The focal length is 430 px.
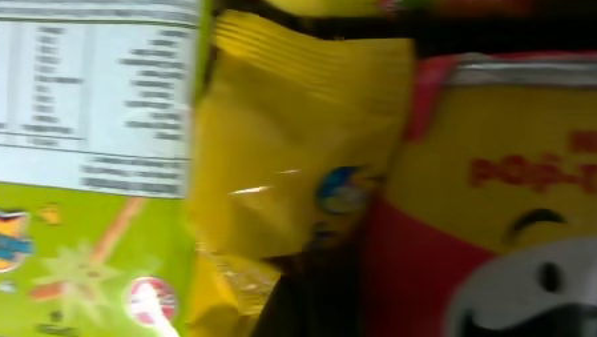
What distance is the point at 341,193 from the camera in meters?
0.084

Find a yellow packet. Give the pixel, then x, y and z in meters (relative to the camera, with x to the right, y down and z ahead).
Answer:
(274, 177), at (-0.005, 0.002, 0.084)

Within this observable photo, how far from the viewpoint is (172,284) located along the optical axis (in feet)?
0.337

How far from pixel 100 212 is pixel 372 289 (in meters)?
0.066

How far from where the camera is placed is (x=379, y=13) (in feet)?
0.283

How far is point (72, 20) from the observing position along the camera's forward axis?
0.100 m

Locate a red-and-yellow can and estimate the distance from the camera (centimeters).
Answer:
(541, 231), 6.6 centimeters

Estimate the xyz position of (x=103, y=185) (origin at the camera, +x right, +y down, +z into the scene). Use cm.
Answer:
(-4.7, 0.4, 10.3)

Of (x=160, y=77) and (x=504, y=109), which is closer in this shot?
(x=504, y=109)

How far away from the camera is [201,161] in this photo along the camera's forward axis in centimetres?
9.0

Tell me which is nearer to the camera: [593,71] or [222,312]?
[593,71]

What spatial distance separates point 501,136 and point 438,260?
23mm

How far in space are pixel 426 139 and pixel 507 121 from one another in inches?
0.52

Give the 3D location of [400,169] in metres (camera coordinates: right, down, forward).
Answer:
(0.019, 0.000, 0.079)

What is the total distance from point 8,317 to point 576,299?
0.132 m

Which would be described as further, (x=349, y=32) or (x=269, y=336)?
(x=349, y=32)

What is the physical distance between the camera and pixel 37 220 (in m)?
0.109

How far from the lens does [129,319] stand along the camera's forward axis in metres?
0.107

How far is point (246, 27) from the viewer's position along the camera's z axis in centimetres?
8.9
